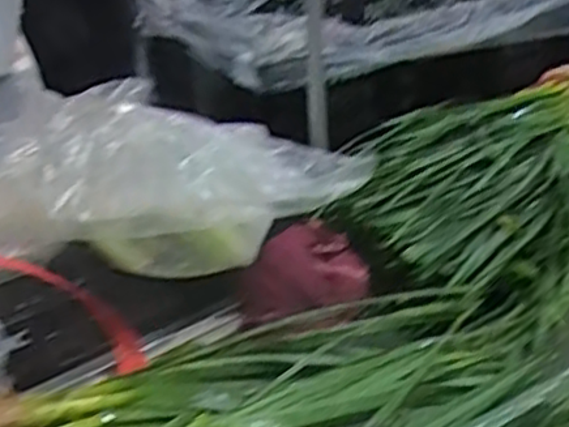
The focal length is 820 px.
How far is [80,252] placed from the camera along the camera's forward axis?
0.846 metres

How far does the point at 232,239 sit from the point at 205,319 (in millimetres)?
137

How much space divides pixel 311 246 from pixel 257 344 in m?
0.184

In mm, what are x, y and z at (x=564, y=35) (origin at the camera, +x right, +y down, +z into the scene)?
(427, -271, 1236)

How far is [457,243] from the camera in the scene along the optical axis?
0.881 m

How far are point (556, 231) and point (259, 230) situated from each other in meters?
0.350

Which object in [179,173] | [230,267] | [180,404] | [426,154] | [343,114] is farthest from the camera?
[343,114]

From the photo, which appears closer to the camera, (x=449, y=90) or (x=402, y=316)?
(x=402, y=316)

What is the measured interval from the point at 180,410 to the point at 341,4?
3.345 feet

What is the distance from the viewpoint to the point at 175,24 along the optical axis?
126.3 cm

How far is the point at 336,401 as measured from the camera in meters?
0.685

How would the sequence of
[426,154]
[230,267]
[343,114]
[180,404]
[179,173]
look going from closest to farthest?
1. [180,404]
2. [179,173]
3. [230,267]
4. [426,154]
5. [343,114]

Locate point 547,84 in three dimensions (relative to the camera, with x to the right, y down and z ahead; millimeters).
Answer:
(365, -179, 1125)

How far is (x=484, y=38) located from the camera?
114.1 cm

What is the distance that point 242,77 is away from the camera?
1041 mm

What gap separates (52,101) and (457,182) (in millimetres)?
480

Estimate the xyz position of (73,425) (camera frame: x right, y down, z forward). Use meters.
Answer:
(-0.174, 0.174, 0.683)

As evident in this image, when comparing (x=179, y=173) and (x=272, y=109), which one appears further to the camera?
(x=272, y=109)

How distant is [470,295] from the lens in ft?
2.683

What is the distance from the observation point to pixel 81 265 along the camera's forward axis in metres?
0.859

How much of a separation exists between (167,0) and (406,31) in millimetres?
400

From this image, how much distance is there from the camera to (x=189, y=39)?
3.862ft

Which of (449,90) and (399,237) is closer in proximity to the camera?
(399,237)
